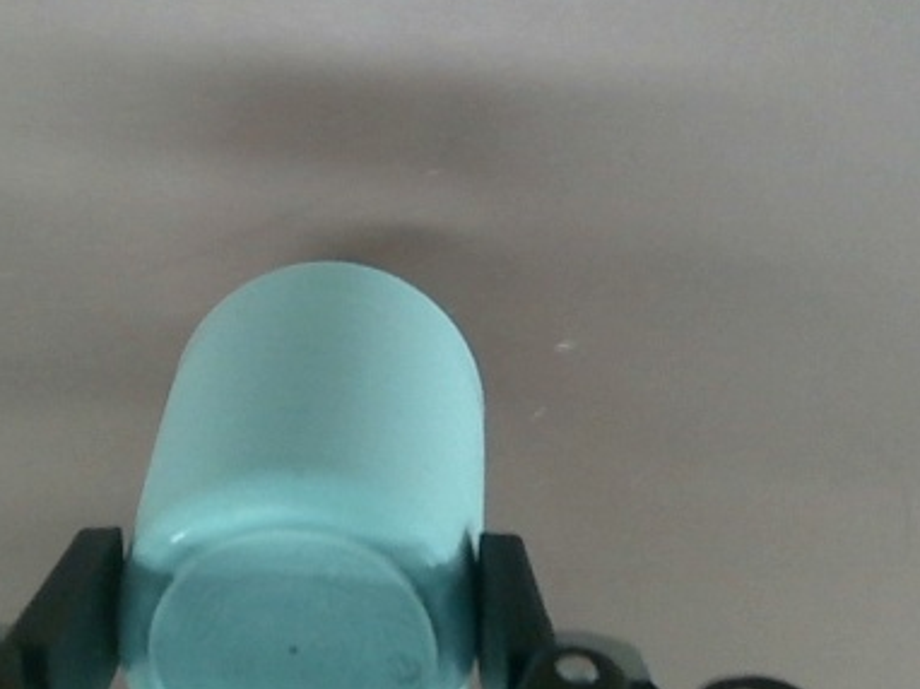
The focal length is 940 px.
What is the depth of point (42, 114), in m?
0.301
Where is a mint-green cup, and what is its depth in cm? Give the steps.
Pixel: (309, 519)
Edge pixels: (138, 515), (474, 538)
Apparent span = √((474 − 138)² + (538 − 515)²) = 337 px
Real span ≈ 5.3 cm
Depth = focal length × real span ÷ apparent span = 940 × 5.3 ÷ 337 = 14.8 cm
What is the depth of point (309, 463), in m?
0.142
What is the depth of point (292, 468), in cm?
14.1
